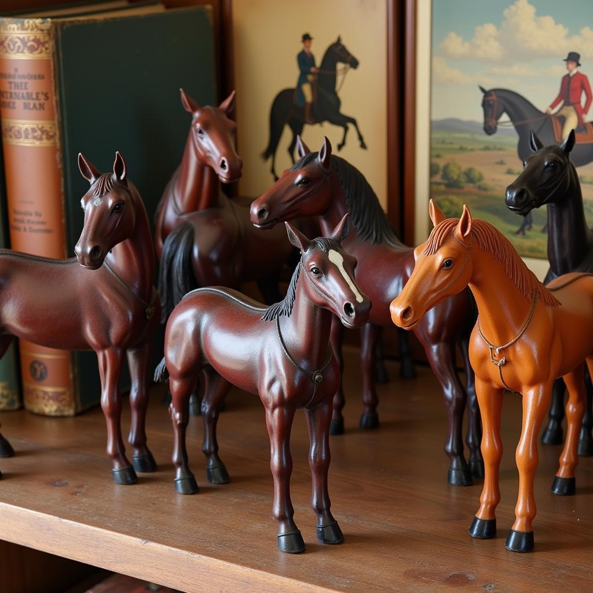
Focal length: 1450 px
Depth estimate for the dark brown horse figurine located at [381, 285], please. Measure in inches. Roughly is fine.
About 32 inches.
